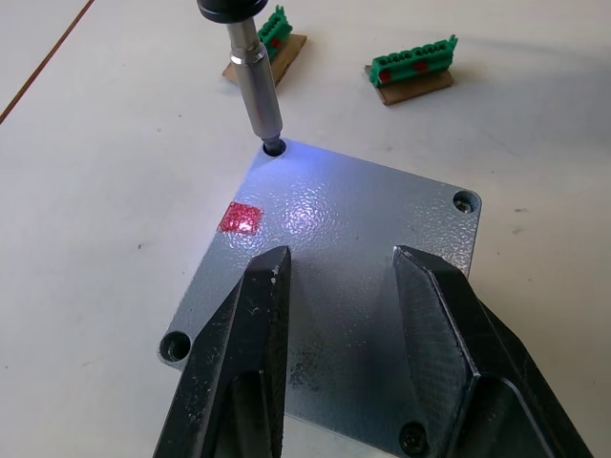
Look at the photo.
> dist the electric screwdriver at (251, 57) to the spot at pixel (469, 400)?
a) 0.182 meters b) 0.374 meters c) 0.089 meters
c) 0.089 meters
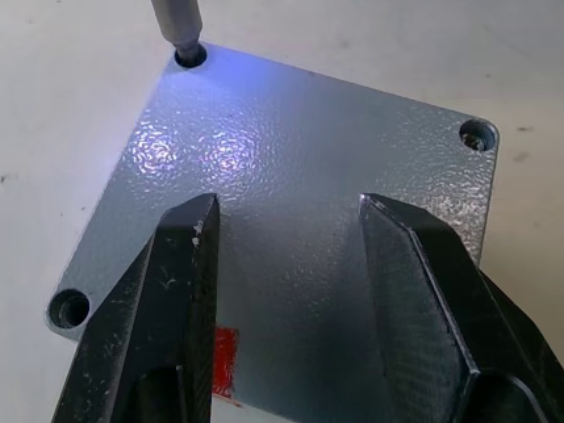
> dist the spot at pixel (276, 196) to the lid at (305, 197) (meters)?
0.006 meters
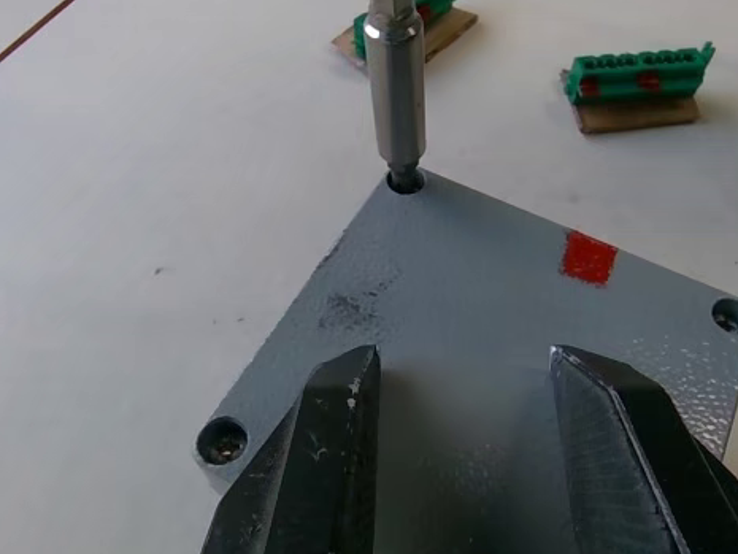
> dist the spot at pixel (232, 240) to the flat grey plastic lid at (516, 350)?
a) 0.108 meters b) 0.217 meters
a) 0.108 meters
